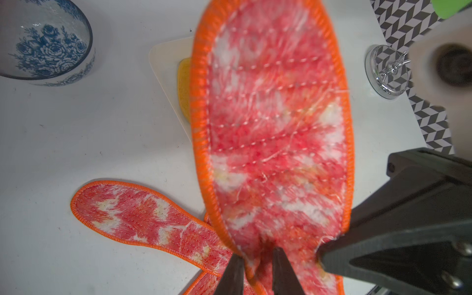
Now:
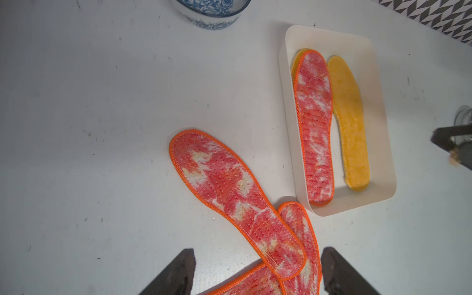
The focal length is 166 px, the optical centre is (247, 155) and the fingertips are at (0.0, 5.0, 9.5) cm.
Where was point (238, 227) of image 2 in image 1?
[167, 250]
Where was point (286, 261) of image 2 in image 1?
[222, 260]
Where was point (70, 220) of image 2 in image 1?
out of view
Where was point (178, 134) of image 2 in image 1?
[76, 193]
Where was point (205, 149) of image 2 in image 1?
[110, 195]
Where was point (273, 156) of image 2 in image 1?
[187, 171]
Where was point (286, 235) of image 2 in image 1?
[215, 238]
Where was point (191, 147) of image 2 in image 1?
[95, 199]
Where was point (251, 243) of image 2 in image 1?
[184, 258]
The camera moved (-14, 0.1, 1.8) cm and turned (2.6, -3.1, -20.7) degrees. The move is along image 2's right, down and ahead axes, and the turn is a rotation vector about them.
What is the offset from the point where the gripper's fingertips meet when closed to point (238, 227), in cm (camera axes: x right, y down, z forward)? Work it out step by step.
In image 1: (167, 250)
Lens distortion: small
With the camera's turn undone = (167, 250) rotated by (-2.6, 3.1, 20.7) degrees = (147, 224)
Parallax in x = 147 - 238 = -91 px
Pixels from centre = 147 - 247 = -100 px
Depth = (focal length * move right - pixels from centre * move ahead) / parallax = (166 * (-14) - (-100) * 1.8) / (-91) = (-2324 - (-180)) / (-91) = -2144 / (-91) = 23.6 cm
Right of the camera ~ -1.2 cm
Down from the camera ~ 9.6 cm
Offset = (right, down, depth) - fingertips = (-1.2, 9.6, 23.6) - (0.0, 5.0, 9.5) = (-1.2, 4.6, 14.1) cm
Between the fingers? no
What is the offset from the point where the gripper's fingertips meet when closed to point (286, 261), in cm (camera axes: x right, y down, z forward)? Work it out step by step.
In image 1: (222, 260)
Lens distortion: small
With the camera's turn undone = (222, 260) rotated by (-2.6, 3.1, 20.7) degrees = (193, 255)
Parallax in x = 193 - 286 = -93 px
Pixels from centre = 193 - 247 = -54 px
Depth = (focal length * move right - pixels from centre * move ahead) / parallax = (166 * (-14) - (-54) * 1.8) / (-93) = (-2324 - (-97.2)) / (-93) = -2226.8 / (-93) = 23.9 cm
Right of the camera ~ 5.5 cm
Down from the camera ~ 14.4 cm
Offset = (right, down, depth) - fingertips = (5.5, 14.4, 23.9) - (0.0, 5.0, 9.5) = (5.5, 9.4, 14.4) cm
Between the fingers? no
